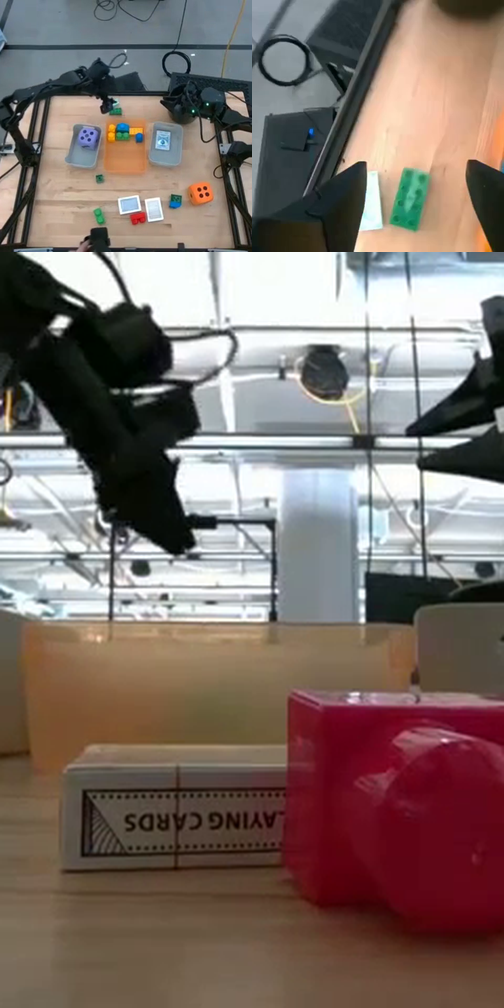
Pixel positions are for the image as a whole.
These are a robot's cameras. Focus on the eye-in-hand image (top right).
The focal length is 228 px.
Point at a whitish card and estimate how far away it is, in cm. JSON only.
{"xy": [372, 203], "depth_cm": 25.8}
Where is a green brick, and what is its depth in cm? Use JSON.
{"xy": [409, 199], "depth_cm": 24.5}
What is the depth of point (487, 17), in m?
0.334
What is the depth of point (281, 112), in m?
1.288
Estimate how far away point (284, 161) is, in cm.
67.0
